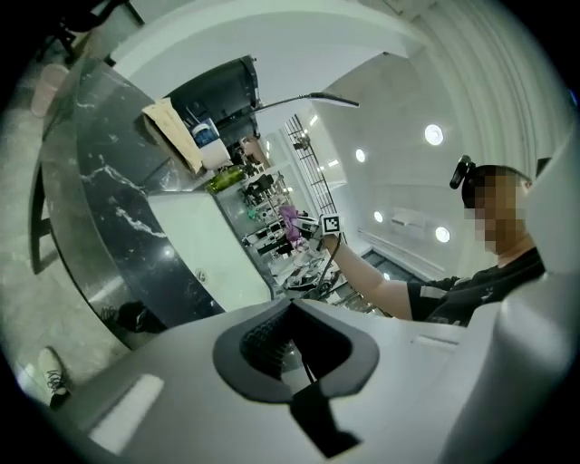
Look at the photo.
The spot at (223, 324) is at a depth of 6cm.
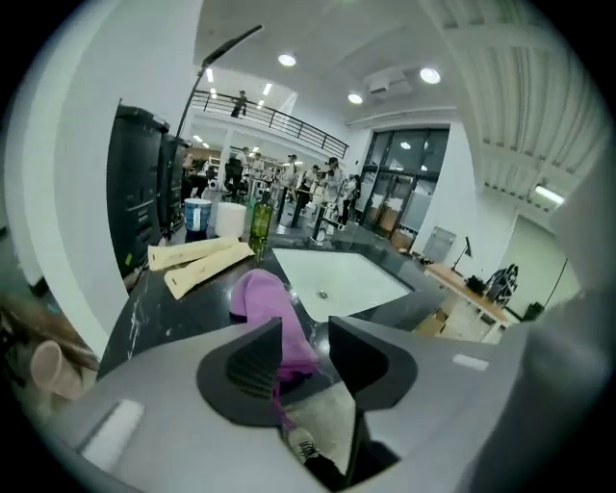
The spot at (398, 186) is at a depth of 436cm.
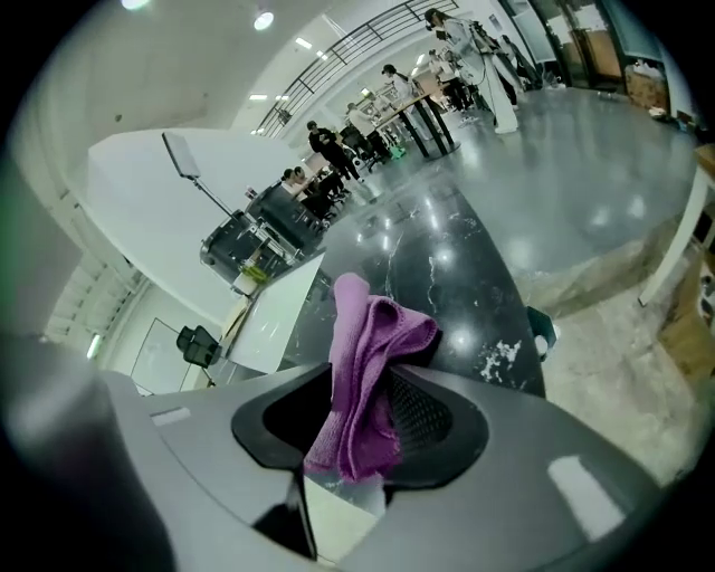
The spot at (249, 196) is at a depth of 186cm.
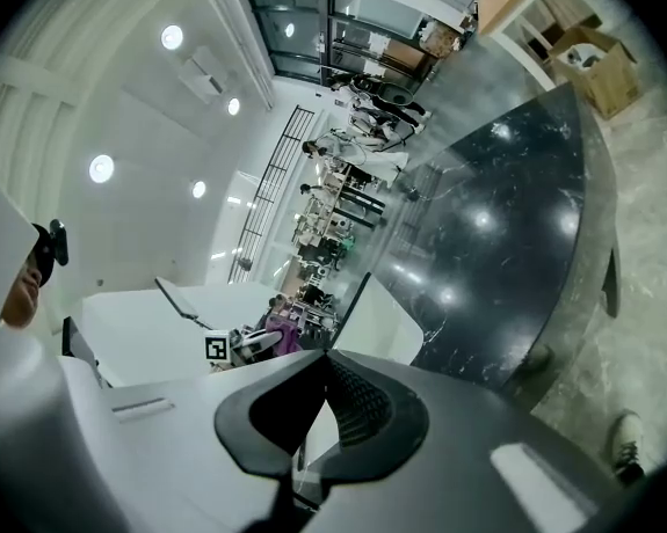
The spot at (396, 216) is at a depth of 42cm.
